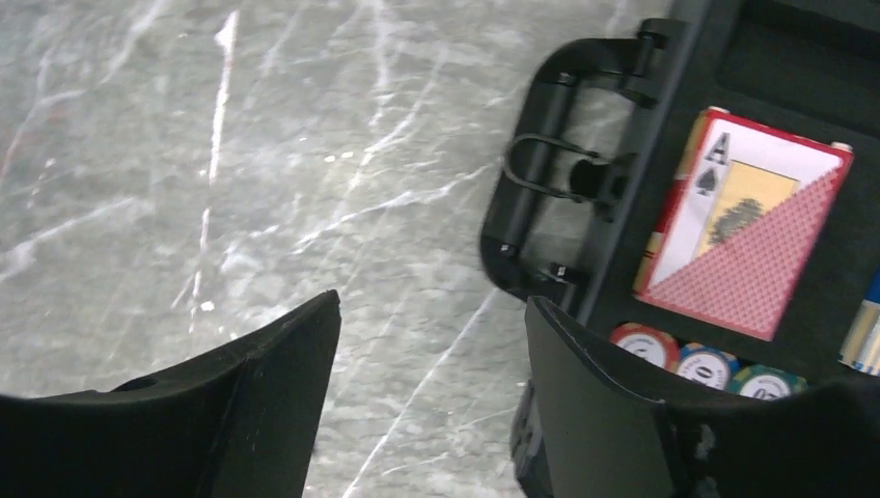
I'm about to grab the red card deck. How wide is it, in millimetres? Digits only.
67

Who's farther from the camera here, the red chip or the red card deck?
red chip

